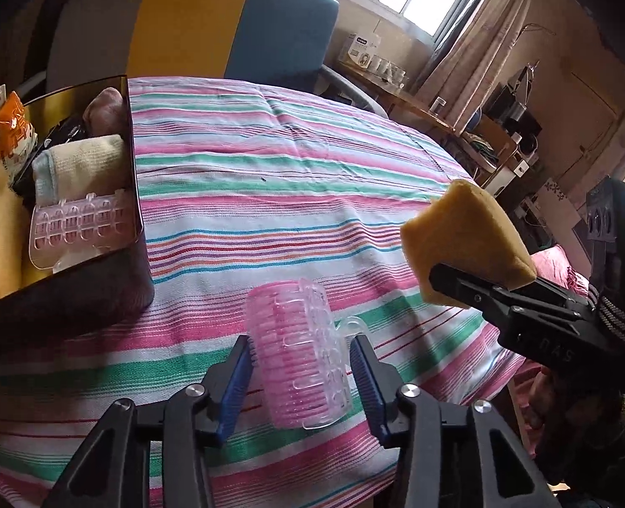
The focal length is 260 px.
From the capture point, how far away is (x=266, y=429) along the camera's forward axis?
3.91 inches

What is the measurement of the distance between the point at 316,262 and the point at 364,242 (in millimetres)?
52

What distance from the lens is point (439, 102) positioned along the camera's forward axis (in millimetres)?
993

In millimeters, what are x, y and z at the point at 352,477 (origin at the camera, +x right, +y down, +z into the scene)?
(23, 117, 96)

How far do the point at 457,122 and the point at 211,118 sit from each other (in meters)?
1.601

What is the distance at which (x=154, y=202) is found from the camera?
0.156m

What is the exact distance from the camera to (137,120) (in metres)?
0.212

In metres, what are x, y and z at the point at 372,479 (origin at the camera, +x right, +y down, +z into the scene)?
(0.036, 0.124, 0.098)

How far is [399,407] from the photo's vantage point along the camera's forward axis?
0.224ft

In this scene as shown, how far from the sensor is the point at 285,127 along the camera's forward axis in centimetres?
30.6

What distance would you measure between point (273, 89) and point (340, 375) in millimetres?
471

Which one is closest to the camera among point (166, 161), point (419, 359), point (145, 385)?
point (145, 385)

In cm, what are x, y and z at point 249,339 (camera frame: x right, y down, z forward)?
(-2.8, 3.8, 10.8)

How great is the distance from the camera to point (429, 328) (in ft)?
0.581

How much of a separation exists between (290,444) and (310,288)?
0.078 metres

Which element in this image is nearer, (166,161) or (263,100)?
(166,161)

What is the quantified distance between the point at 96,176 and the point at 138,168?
7.8 cm

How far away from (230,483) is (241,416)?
3.6cm

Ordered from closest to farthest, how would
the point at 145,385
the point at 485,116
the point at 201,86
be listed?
the point at 145,385
the point at 201,86
the point at 485,116

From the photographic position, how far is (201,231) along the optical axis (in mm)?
155

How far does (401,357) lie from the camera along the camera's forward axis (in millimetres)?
153

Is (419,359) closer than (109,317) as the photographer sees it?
No
